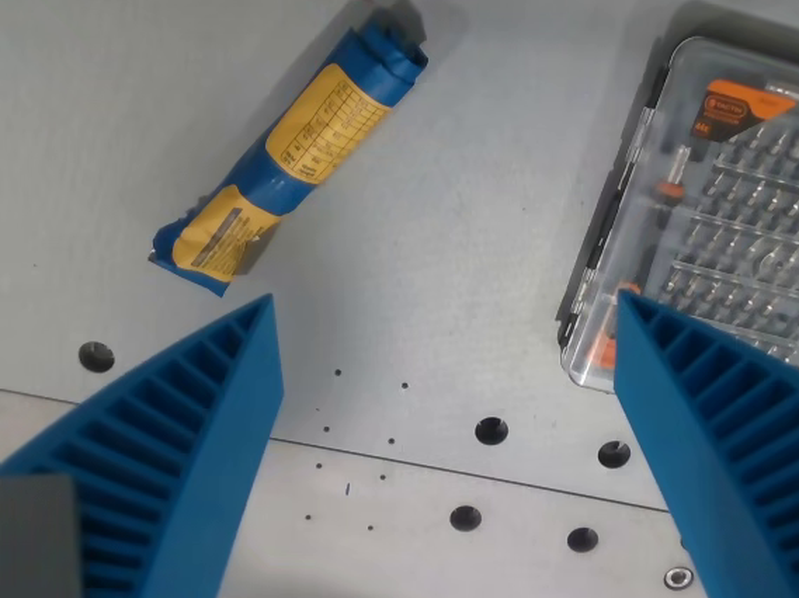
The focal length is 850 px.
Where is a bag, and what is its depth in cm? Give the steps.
Location: (292, 160)
Edge pixels: (179, 275), (409, 32)
Span in pixels = √((409 - 179)² + (275 - 32)²) = 335 px
Real span ≈ 15.2 cm
Depth = focal length · real span / span in pixels = 850 · 15.2 / 335 = 38.6 cm
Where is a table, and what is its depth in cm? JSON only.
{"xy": [464, 212], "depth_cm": 41.5}
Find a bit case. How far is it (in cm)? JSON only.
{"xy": [751, 212], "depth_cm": 40.1}
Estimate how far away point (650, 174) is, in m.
0.39
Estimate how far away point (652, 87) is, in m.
0.39
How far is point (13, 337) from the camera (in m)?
0.44
